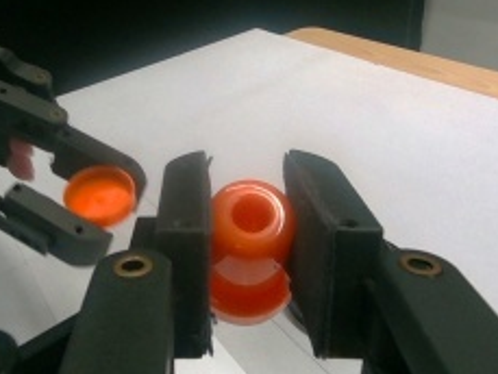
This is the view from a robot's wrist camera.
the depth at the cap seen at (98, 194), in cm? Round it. The camera is 18 cm from the cap seen at (98, 194).
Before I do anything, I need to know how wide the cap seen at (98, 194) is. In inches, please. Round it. That'd be about 1 in.
